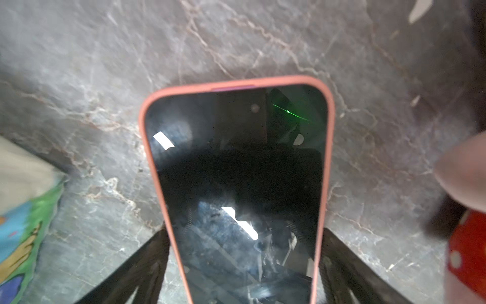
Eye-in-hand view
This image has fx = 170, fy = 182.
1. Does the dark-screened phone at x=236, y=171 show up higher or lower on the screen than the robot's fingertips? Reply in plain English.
In the photo, the dark-screened phone at x=236, y=171 appears higher than the robot's fingertips.
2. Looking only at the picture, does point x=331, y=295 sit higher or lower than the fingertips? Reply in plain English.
In the picture, point x=331, y=295 appears lower than the fingertips.
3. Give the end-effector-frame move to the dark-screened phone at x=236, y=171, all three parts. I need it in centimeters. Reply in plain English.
0.3 centimeters left, 4.5 centimeters up and 0.1 centimeters back in the hand's frame.
